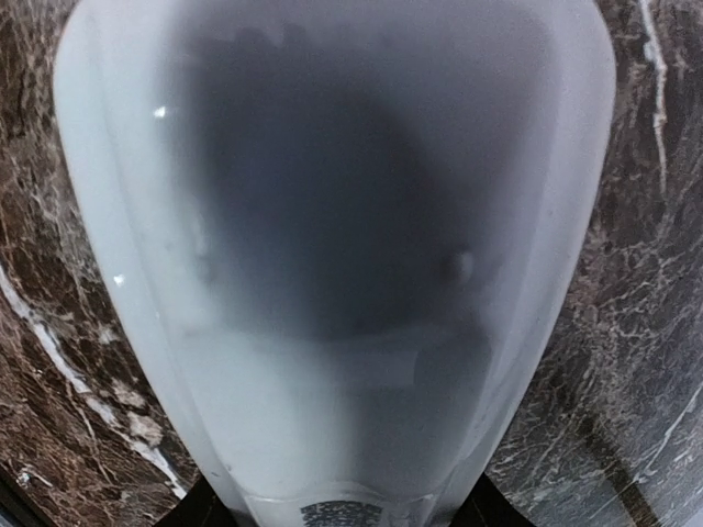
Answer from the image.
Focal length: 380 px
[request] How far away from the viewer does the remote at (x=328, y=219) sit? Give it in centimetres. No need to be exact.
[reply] 7 centimetres
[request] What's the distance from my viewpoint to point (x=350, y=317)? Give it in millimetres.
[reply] 74 millimetres
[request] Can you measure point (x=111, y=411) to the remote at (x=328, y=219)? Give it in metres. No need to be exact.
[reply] 0.08 metres
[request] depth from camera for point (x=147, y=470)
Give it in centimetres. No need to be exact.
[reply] 7 centimetres
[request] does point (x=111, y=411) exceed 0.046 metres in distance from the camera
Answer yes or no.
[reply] yes
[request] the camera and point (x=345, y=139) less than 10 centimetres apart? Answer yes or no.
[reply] yes
